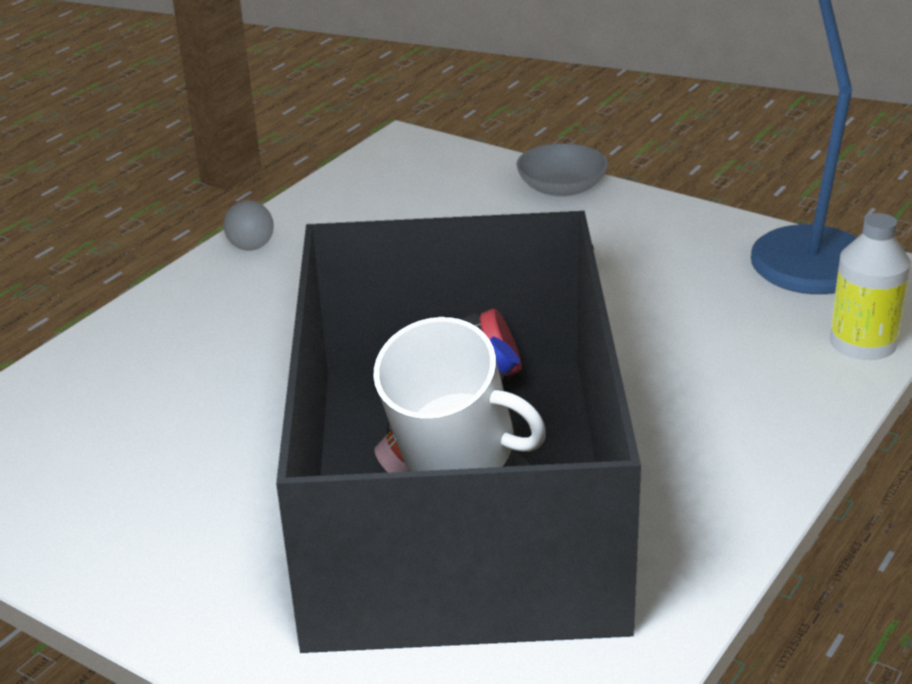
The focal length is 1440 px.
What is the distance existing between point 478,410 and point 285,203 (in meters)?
0.773

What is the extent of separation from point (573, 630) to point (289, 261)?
65.8cm

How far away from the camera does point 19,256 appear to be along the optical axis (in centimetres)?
356.1

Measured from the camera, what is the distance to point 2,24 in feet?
16.083

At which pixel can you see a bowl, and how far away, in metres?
[561, 168], 1.768 metres

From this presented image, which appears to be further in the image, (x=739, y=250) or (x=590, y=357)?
(x=739, y=250)

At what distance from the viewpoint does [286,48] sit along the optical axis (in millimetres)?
4620

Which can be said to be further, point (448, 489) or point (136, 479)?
point (136, 479)

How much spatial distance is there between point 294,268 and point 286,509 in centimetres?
60.8

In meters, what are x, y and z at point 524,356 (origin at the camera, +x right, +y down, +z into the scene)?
(0.068, 0.015, 1.420)

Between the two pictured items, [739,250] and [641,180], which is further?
[641,180]

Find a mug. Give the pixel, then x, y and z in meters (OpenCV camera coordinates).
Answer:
[445, 382], at (-0.009, 0.032, 1.124)

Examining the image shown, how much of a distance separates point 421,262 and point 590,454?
9.49 inches

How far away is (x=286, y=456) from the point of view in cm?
104.7

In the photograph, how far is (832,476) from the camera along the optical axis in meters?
1.268

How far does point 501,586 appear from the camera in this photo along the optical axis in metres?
1.083

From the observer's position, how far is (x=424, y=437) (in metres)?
1.035

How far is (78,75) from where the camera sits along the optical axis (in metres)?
4.504

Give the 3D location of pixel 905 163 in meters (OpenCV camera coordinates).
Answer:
(1.187, -0.470, 3.792)
